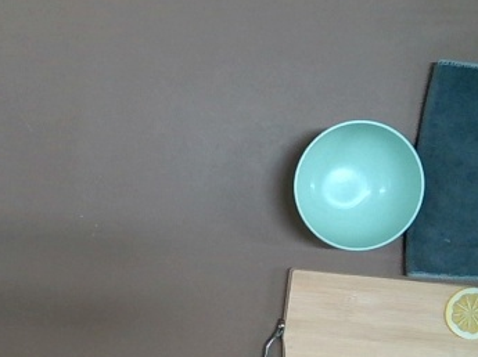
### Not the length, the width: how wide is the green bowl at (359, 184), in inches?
5.1 in

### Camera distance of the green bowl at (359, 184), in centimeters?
58.3 cm

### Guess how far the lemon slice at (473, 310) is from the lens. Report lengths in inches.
23.2 in

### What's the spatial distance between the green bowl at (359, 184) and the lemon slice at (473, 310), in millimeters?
190 mm

